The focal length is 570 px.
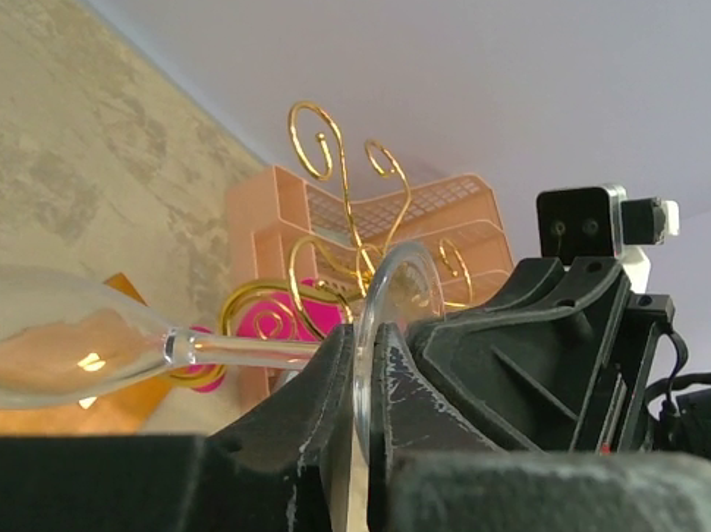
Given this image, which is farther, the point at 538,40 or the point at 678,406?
the point at 538,40

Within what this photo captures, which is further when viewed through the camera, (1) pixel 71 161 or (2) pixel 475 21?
(2) pixel 475 21

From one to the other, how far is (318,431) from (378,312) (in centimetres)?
7.1

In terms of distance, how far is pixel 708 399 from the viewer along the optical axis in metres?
0.26

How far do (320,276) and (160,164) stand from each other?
0.980ft

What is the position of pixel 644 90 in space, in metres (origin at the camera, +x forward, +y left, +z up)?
(0.789, -0.422, 0.257)

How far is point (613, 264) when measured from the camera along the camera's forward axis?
0.788 feet

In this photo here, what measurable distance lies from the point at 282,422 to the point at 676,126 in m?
0.94

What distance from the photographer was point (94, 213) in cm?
60.2

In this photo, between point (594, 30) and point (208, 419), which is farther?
point (594, 30)

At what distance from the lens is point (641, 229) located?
27.3cm

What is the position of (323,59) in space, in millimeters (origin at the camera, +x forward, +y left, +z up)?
(771, 44, 282)

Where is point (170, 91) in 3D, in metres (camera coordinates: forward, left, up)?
(0.764, 0.244, 0.232)

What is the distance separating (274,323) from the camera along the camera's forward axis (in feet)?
1.98

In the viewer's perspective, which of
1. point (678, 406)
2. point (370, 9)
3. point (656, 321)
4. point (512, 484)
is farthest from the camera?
point (370, 9)

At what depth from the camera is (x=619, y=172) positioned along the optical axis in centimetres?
92.2

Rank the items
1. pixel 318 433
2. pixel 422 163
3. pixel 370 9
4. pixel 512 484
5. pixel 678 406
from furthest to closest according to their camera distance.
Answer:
pixel 422 163 > pixel 370 9 > pixel 678 406 > pixel 318 433 > pixel 512 484

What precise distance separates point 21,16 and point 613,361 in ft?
2.16

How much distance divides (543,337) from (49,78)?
598 mm

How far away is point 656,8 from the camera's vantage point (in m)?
0.69

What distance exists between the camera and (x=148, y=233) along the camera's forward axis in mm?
655

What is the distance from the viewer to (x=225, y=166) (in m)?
0.81

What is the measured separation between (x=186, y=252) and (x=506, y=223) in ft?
1.94
